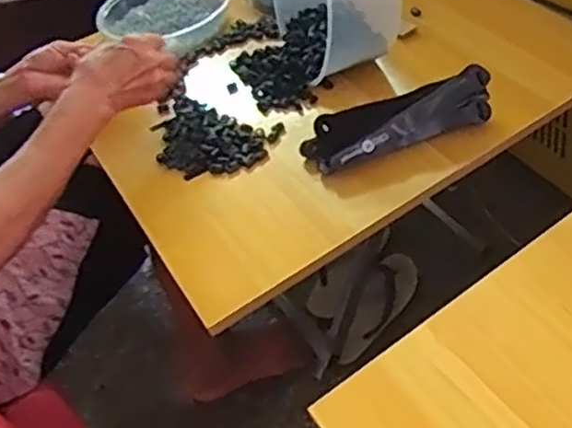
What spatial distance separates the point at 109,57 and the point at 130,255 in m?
0.241

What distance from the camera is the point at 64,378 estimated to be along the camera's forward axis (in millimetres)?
1333

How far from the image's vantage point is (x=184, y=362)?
1284mm

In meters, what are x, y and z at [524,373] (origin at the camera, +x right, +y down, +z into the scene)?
(0.176, 0.118, 0.486)

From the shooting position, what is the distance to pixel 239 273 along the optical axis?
80.8 cm

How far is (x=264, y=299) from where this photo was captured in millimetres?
672

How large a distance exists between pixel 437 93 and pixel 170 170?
323 millimetres

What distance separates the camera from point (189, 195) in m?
0.815

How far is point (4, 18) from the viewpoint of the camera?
1.495 meters

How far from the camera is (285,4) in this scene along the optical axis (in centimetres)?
96.3

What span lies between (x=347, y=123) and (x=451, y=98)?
121 mm

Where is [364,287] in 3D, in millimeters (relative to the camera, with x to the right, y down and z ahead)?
(149, 133, 1256)

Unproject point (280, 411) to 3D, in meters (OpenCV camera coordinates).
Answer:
(0.000, 0.322, 1.169)

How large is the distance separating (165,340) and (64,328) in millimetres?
463

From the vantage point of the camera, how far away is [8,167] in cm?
76.3

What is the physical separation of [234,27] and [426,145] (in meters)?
0.411

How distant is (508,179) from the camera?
1.229m
